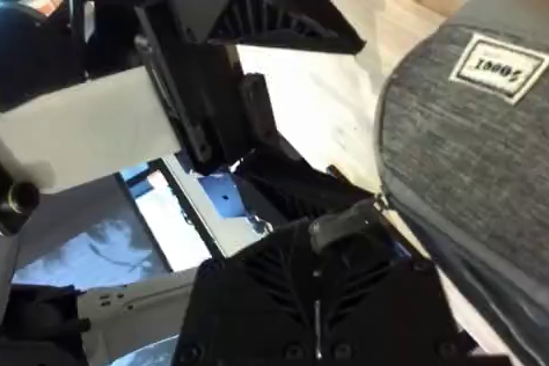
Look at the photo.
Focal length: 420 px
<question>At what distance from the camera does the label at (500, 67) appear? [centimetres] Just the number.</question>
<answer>16.1</answer>
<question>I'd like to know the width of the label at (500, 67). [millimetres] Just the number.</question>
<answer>20</answer>
